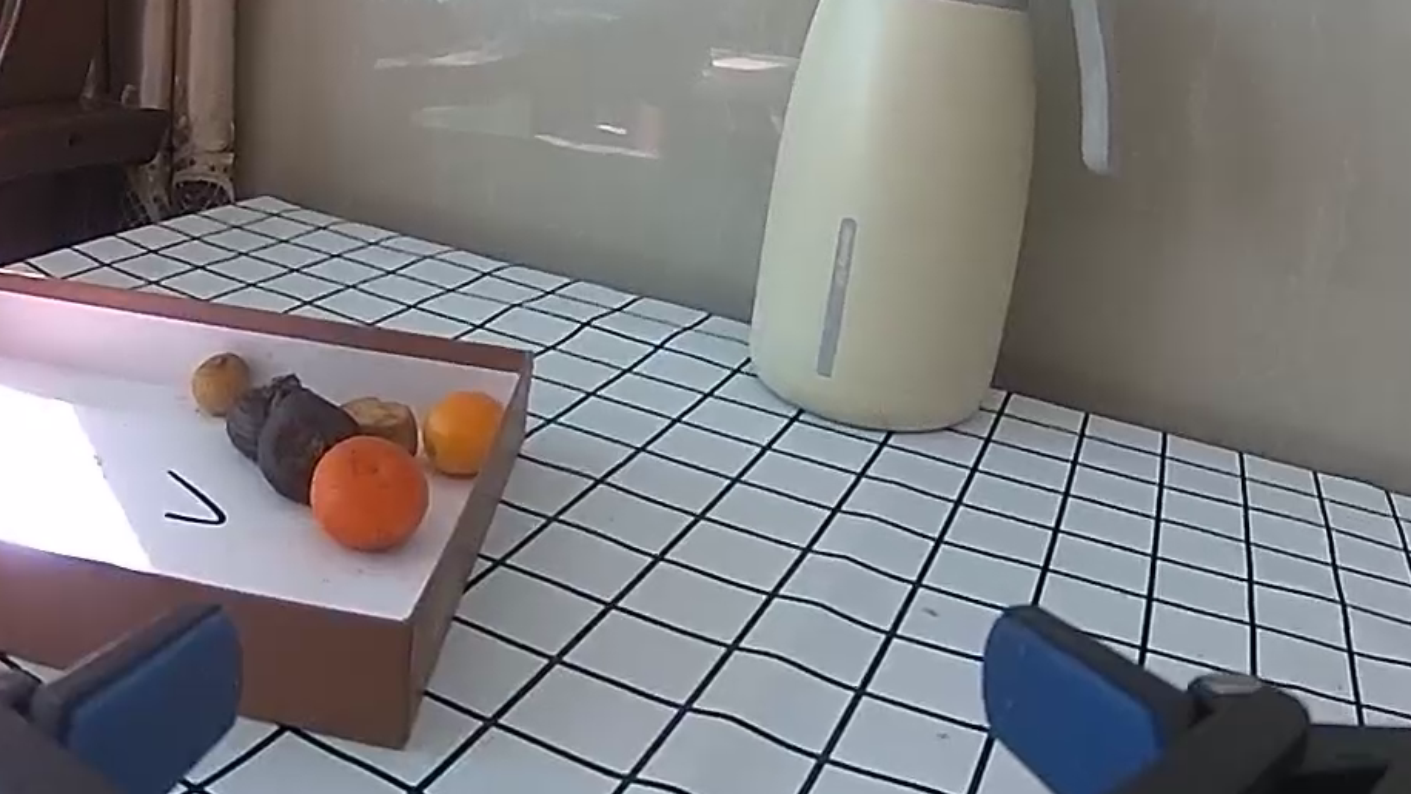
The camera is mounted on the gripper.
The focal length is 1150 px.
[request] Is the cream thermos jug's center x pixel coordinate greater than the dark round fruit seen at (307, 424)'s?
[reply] yes
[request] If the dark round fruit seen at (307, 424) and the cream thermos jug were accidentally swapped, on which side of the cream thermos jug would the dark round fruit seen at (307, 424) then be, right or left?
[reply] right
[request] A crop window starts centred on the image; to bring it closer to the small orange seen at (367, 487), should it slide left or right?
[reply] left
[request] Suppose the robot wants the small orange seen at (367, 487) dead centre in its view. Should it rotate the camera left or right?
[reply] left
